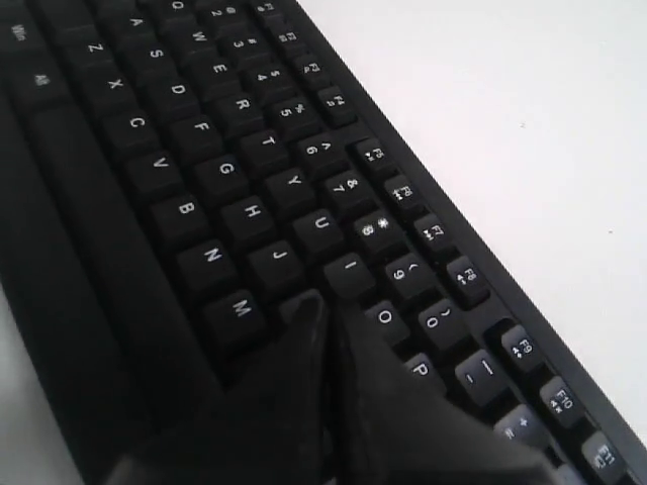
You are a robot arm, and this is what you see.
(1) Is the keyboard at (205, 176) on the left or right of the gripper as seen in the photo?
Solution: left
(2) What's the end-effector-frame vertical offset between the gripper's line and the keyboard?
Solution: up: 1.2 in
